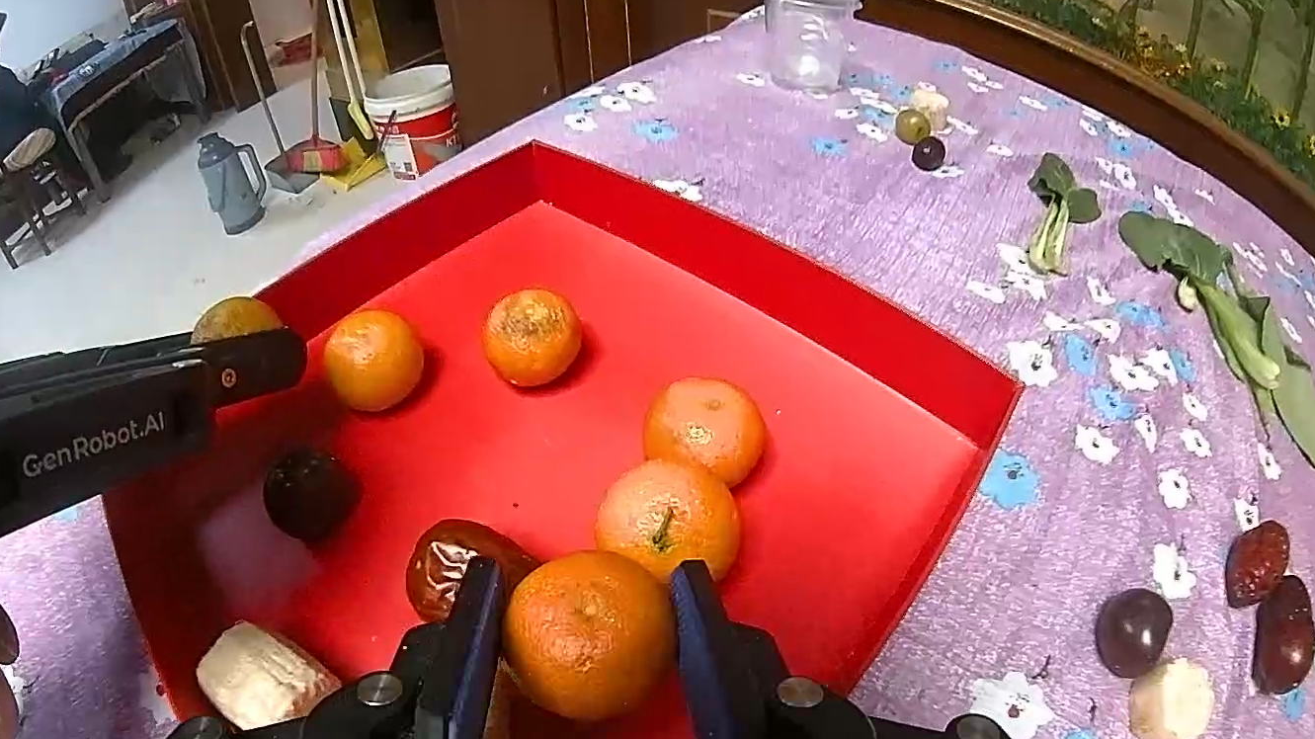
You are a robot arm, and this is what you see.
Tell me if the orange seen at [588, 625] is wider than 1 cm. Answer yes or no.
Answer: Yes
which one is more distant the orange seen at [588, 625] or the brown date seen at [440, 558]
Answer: The brown date
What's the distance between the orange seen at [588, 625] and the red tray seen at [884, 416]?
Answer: 14 cm
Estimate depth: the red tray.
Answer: 19 cm
